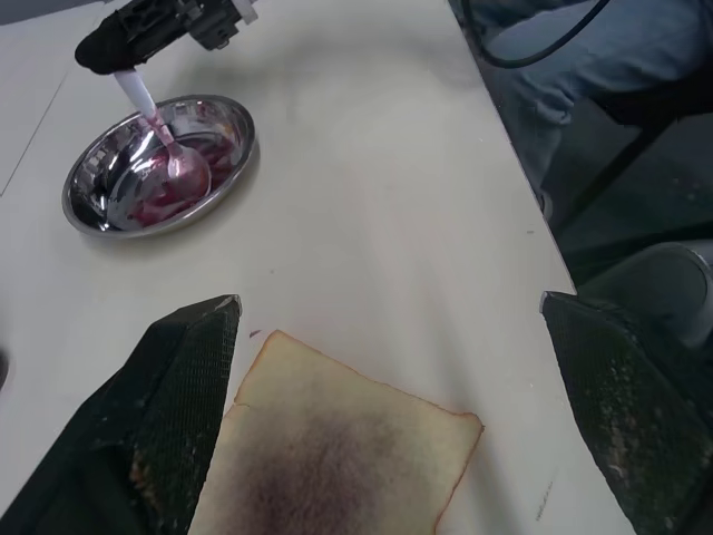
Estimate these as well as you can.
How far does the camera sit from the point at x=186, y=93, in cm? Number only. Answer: 38.7
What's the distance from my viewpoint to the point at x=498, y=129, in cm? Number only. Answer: 28.9
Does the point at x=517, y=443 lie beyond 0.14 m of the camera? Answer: Yes.
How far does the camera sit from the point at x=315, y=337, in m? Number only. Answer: 0.225
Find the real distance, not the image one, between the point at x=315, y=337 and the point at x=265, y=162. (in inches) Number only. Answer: 5.8
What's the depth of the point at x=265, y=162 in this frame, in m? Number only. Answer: 0.311
